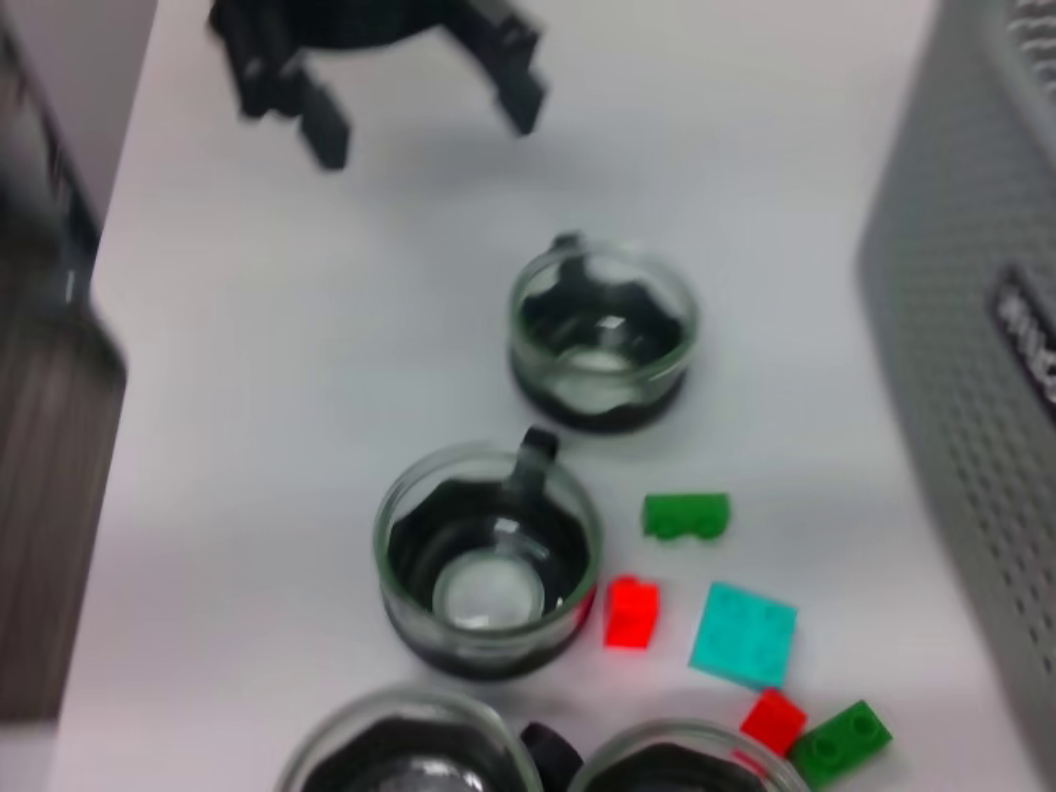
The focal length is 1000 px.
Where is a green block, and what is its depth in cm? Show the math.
Pixel: (685, 517)
Edges: (642, 516), (731, 516)
Size in pixels = 731 - 642 = 89 px
Physical size ~ 3.3 cm
Depth = focal length * physical size / size in pixels = 1000 * 3.3 / 89 = 37.1 cm
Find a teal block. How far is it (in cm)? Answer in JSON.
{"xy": [743, 636], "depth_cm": 34.8}
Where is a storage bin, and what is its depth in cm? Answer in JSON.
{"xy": [989, 329], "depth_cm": 33.9}
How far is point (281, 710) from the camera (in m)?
0.337
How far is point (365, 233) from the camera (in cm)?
48.5
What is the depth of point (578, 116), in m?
0.549
